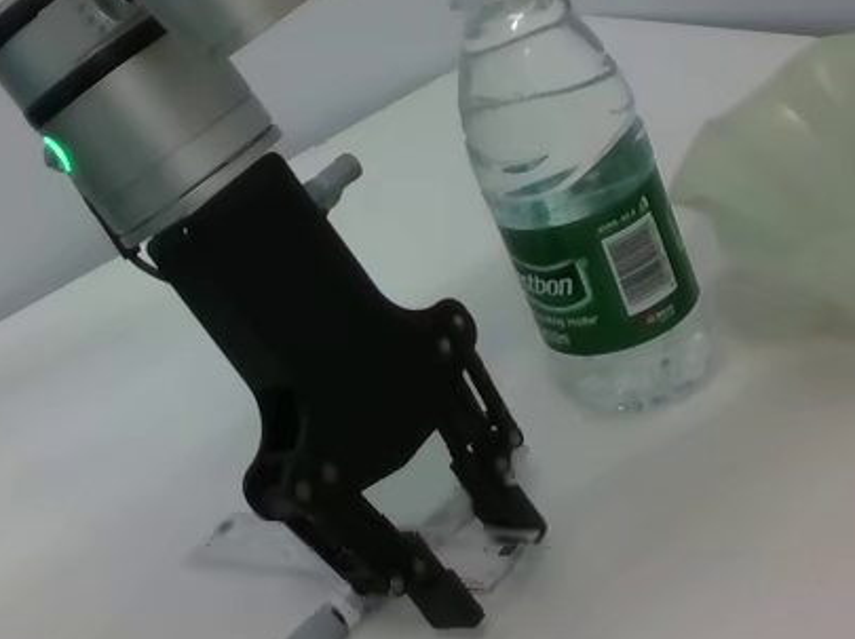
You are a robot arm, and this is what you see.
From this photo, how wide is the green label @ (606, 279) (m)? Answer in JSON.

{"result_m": 0.056}

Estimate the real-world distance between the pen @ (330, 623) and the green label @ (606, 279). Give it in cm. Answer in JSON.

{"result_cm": 14.6}

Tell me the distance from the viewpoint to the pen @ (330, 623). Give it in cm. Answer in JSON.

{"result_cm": 41.3}

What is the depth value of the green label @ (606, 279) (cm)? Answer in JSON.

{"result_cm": 43.3}

